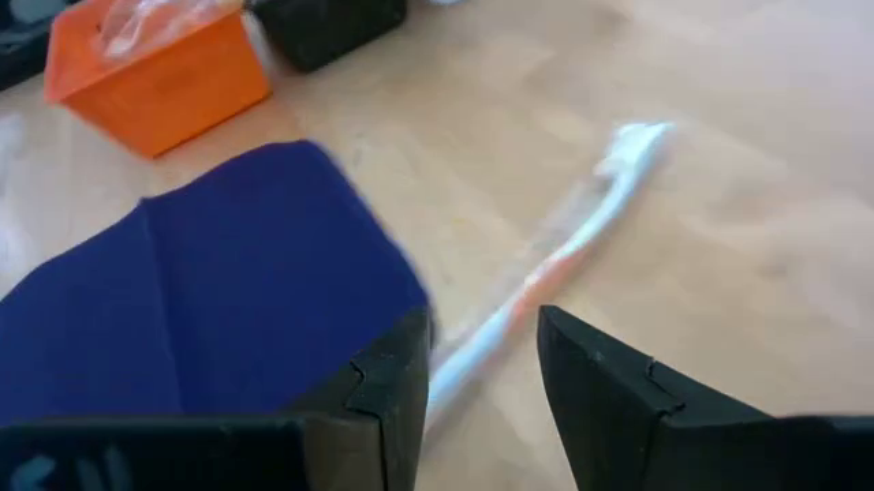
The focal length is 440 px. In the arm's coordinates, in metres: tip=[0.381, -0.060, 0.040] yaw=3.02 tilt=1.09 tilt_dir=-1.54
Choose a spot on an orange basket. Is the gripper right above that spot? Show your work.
Orange basket: at (156, 97)
Spot straight below the gripper: (506, 386)
Offset right in the image ≈ -0.174 m
Offset up in the image ≈ 0.167 m
Image right, in the arm's axes = (cos(yaw), sin(yaw)) = (cos(3.02), sin(3.02)) = (-0.993, 0.121)
Image up, in the arm's axes = (-sin(yaw), cos(yaw)) = (-0.121, -0.993)
Move = offset right × image right + offset up × image up = -0.174 × (-0.993, 0.121) + 0.167 × (-0.121, -0.993) = (0.153, -0.187) m
Target = tip + move = (0.381, -0.060) + (0.153, -0.187) = (0.534, -0.247) m
Length of the move = √(0.153² + (-0.187)²) = 0.242 m
Lined up (within 0.02 m)? 0.242 ≥ 0.02, so no
